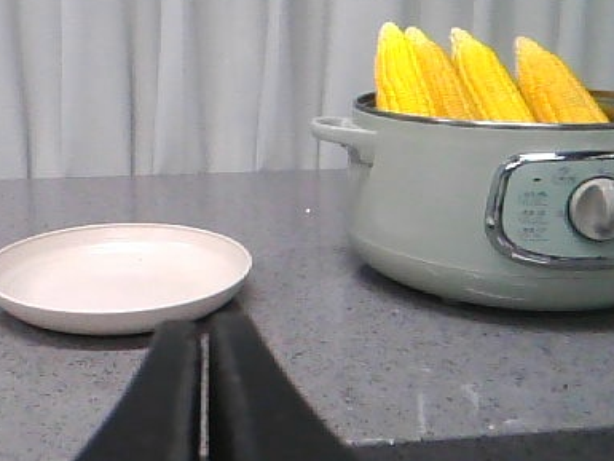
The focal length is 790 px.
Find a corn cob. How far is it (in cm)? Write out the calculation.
Location: (485, 78)
Edges: (467, 89), (505, 67)
Apparent span = √((505 − 467)² + (89 − 67)²) = 44 px
Actual span ≈ 3.7 cm
Depth = focal length × actual span / apparent span = 790 × 3.7 / 44 = 66.4 cm
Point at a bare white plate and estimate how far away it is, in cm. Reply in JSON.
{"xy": [93, 278], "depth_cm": 59.7}
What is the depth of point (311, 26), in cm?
99.5
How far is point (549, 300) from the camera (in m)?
0.51
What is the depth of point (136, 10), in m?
0.97
